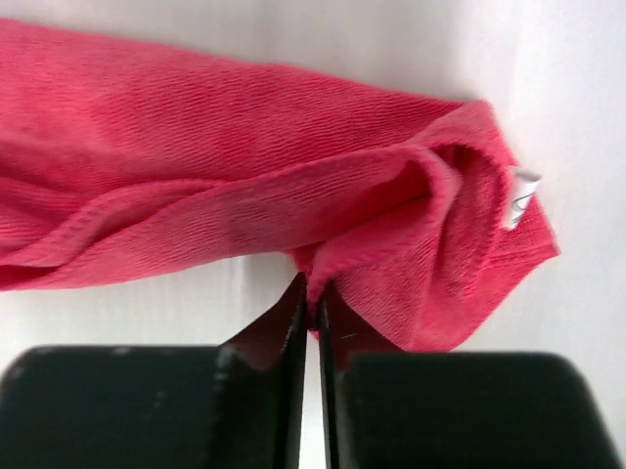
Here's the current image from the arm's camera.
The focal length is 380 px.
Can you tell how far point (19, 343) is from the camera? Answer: 17.3 centimeters
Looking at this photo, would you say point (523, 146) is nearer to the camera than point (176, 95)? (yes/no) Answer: No
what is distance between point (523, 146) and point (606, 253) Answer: 6.6 centimeters
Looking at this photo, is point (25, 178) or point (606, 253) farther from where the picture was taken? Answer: Point (606, 253)
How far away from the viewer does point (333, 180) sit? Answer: 13.0 centimeters
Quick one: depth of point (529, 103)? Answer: 15.0 centimeters
